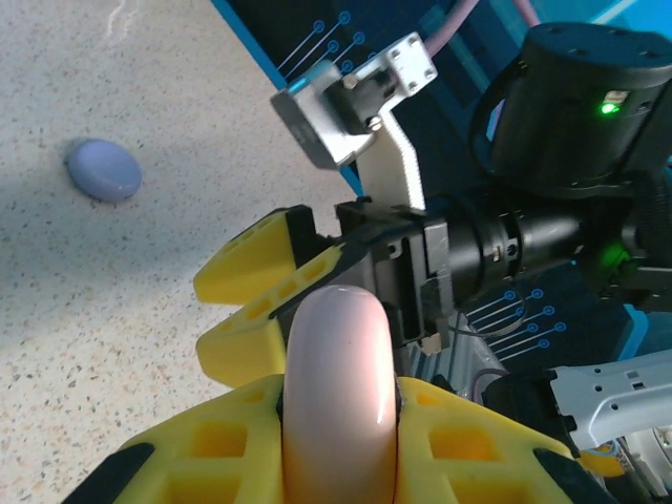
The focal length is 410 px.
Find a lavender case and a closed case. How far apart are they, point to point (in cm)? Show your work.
Lavender case: pixel (103, 170), depth ≈ 29.1 cm
Closed case: pixel (341, 394), depth ≈ 6.5 cm
Difference in the image plane ≈ 18.6 cm
Depth difference = 29.1 - 6.5 = 22.6 cm
Distance = √(difference in the image plane² + depth difference²) = √(18.6² + 22.6²) = 29.3 cm
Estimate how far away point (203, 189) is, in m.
0.390
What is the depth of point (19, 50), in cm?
31.1
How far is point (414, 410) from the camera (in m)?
0.073
